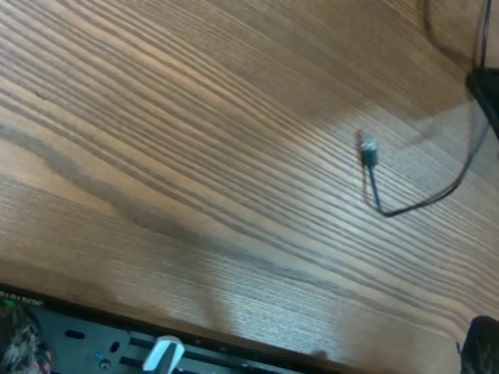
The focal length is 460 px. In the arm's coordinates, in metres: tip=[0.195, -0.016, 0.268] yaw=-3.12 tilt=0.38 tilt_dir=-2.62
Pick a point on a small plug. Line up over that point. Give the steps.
Small plug: pixel (369, 143)
Spot straight below the gripper: (130, 120)
Error right in the picture: about 0.219 m
Error up in the picture: about -0.032 m
Picture right, in the arm's axes = (cos(yaw), sin(yaw)) = (cos(-3.12), sin(-3.12)) = (-1.000, -0.022)
Picture up, in the arm's axes = (-sin(yaw), cos(yaw)) = (0.022, -1.000)
Move = error right * picture right + error up * picture up = 0.219 * (-1.000, -0.022) + (-0.032) * (0.022, -1.000) = (-0.220, 0.027) m
New position = tip + move = (0.195, -0.016) + (-0.220, 0.027) = (-0.025, 0.011) m
Distance to move = sqrt((-0.220)^2 + 0.027^2) = 0.222 m
Already lined up (within 0.02 m)? 0.222 >= 0.02, so no
